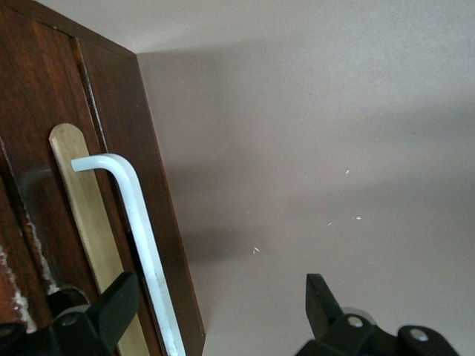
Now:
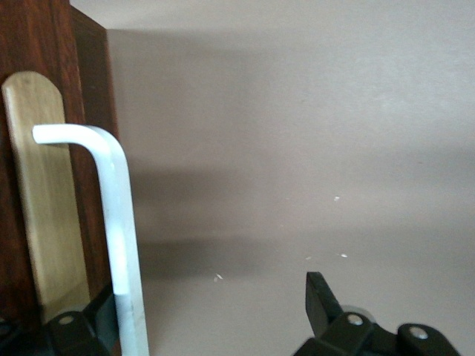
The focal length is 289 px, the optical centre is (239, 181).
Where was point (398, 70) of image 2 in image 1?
[388, 57]
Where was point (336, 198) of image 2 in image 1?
[347, 171]
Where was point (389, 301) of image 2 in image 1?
[401, 251]
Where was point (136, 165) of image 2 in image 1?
[177, 167]
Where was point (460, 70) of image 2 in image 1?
[440, 50]
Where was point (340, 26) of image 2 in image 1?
[334, 26]
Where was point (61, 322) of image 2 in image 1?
on the gripper
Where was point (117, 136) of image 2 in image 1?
[156, 144]
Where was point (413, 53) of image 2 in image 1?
[399, 41]
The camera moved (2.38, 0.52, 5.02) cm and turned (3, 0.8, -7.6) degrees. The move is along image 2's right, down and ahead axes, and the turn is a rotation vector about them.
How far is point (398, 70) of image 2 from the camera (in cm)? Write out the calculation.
Match in image 1: (388, 57)
Lens distortion: small
Corrected for the turn = (388, 57) rotated by (-3, -0.8, 7.6) degrees = (394, 95)
Shift in y = 95 - 70 = 25 px
Pixels from centre = 95 - 181 = -86 px
Depth = (focal length × move down - pixels from centre × move ahead) / shift = (289 × 0.52 - (-86) × 5.02) / 25 = (150.28 - (-431.72)) / 25 = 582 / 25 = 23.3 cm
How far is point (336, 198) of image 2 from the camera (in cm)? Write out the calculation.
Match in image 1: (347, 171)
Lens distortion: small
Corrected for the turn = (347, 171) rotated by (-3, -0.8, 7.6) degrees = (342, 200)
Shift in x = 342 - 336 = 6 px, too small to triangulate
Depth by eye ≈ 25.7 cm
